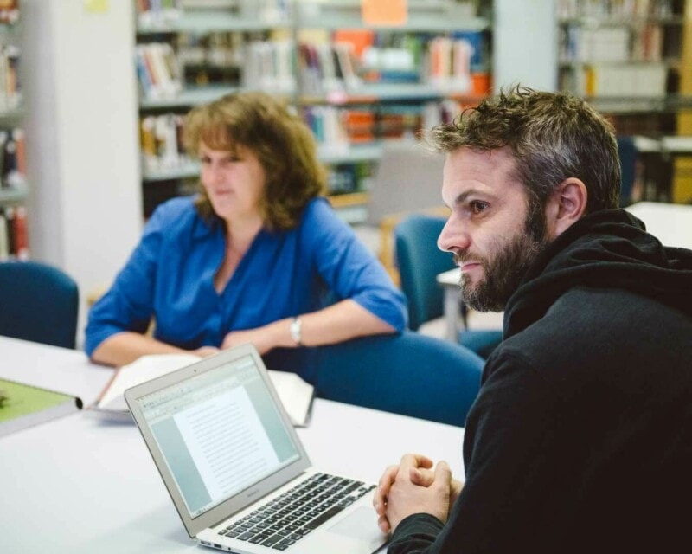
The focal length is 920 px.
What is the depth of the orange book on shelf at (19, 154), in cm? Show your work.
Edge pixels: (18, 128), (19, 173)
Real size ~ 21.3 cm
Apparent size = sqrt((19 - 18)**2 + (173 - 128)**2) = 45 px
Depth = focal length * real size / apparent size = 920 * 21.3 / 45 = 435.5 cm
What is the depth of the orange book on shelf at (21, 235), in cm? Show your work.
Edge pixels: (19, 206), (22, 258)
Real size ~ 25.0 cm
Apparent size = sqrt((22 - 19)**2 + (258 - 206)**2) = 52 px
Depth = focal length * real size / apparent size = 920 * 25.0 / 52 = 442.3 cm
